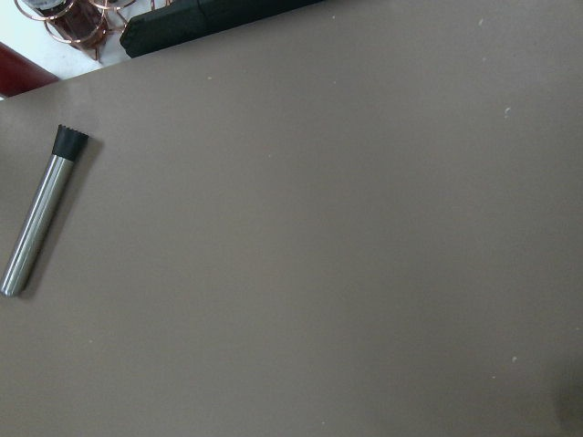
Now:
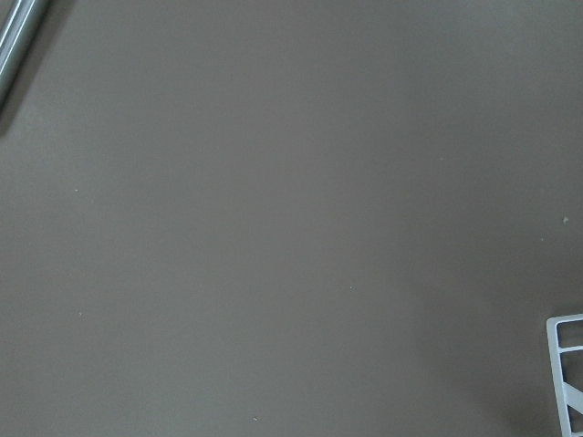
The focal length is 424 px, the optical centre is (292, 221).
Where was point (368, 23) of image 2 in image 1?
[327, 189]
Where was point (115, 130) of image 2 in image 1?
[120, 289]
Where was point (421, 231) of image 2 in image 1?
[382, 371]
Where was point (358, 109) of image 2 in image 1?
[322, 264]
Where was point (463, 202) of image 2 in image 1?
[419, 344]
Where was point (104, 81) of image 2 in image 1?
[110, 248]
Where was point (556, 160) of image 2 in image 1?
[502, 304]
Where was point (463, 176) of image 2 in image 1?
[418, 321]
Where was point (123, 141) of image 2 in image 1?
[127, 298]
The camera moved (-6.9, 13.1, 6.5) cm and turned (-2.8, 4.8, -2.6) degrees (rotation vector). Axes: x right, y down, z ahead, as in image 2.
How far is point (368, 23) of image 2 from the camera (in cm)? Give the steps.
Match in image 1: (327, 189)
Lens distortion: small
Without the rotation = (327, 189) rotated by (2.8, -4.8, 2.6) degrees = (293, 169)
Disparity in y = 169 − 23 = 146 px
Pixels from centre = 169 − 221 = -52 px
Depth = (focal length × move down − pixels from centre × move ahead) ÷ disparity = (424 × 13.1 − (-52) × 6.5) ÷ 146 = (5554.4 − (-338)) ÷ 146 = 5892.4 ÷ 146 = 40.4 cm
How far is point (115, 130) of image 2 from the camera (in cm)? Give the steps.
Match in image 1: (120, 289)
Lens distortion: small
Without the rotation = (120, 289) rotated by (2.8, -4.8, 2.6) degrees = (76, 261)
Disparity in y = 261 − 130 = 131 px
Pixels from centre = 261 − 221 = 40 px
Depth = (focal length × move down − pixels from centre × move ahead) ÷ disparity = (424 × 13.1 − 40 × 6.5) ÷ 131 = (5554.4 − 260) ÷ 131 = 5294.4 ÷ 131 = 40.4 cm
